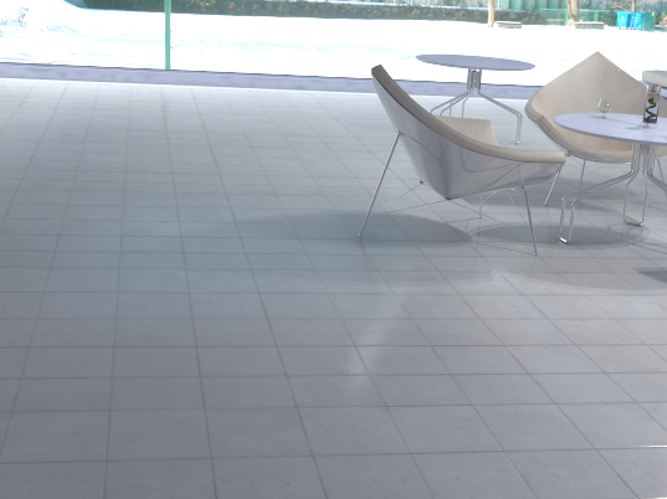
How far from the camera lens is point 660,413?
3140mm

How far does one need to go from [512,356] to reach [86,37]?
8.19 meters

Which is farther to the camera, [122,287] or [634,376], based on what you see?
[122,287]

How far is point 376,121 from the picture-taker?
8133 mm

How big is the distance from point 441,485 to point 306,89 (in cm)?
724

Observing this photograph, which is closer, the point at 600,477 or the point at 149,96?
the point at 600,477

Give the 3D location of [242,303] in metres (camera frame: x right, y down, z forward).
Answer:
(-0.32, 0.19, 3.87)

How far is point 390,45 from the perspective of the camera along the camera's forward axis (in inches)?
444

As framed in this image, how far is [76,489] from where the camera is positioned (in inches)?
99.3

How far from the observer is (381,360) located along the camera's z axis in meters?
3.42

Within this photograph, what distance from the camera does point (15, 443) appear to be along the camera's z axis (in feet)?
8.95

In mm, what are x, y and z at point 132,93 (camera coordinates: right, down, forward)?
(-1590, -1233, 8708)

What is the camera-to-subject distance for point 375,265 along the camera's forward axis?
443cm

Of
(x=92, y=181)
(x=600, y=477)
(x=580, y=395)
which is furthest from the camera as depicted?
(x=92, y=181)

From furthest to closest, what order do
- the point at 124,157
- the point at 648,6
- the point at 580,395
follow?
the point at 648,6
the point at 124,157
the point at 580,395

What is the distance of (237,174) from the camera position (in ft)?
19.6

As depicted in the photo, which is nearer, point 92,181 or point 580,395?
point 580,395

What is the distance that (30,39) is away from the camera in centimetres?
1067

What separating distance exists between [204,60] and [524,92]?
3.24 meters

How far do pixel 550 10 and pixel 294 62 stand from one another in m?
2.76

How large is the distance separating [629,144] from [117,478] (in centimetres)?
417

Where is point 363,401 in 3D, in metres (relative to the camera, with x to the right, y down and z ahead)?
(0.08, 0.43, 3.10)

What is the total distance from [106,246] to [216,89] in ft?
16.3
